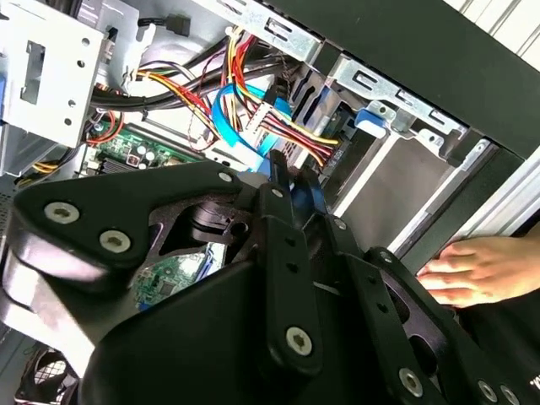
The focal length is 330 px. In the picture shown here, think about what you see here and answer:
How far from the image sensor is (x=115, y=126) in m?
0.302

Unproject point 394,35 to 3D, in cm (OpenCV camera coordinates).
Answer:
(5.5, -7.3, 14.5)

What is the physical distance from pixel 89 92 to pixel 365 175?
15.6cm

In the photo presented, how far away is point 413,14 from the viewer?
0.141m

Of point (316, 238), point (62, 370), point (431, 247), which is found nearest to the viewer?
point (316, 238)

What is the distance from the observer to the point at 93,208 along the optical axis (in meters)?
0.073

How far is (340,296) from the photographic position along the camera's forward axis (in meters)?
0.093

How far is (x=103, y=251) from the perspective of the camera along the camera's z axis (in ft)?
0.213

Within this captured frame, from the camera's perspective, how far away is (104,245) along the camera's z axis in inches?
2.60

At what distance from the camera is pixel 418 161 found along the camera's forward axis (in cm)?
24.9

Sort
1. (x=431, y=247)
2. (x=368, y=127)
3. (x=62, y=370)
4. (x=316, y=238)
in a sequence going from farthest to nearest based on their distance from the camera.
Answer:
(x=62, y=370)
(x=431, y=247)
(x=368, y=127)
(x=316, y=238)

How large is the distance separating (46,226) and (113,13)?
0.733 ft

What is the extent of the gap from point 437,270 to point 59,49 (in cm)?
46.2

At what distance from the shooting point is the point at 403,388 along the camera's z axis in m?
0.065

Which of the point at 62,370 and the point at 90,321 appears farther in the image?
the point at 62,370

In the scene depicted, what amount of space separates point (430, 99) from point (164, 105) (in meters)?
0.199

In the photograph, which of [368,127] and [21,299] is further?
[368,127]

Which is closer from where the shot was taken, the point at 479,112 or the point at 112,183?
the point at 112,183

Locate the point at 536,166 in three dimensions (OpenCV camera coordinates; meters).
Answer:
(0.317, -0.040, 0.391)

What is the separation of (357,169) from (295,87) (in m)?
0.113

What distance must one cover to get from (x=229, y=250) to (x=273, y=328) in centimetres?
5.2

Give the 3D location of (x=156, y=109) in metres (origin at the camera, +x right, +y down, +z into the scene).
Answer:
(-0.092, -0.075, 0.273)

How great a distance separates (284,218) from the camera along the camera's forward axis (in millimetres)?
108
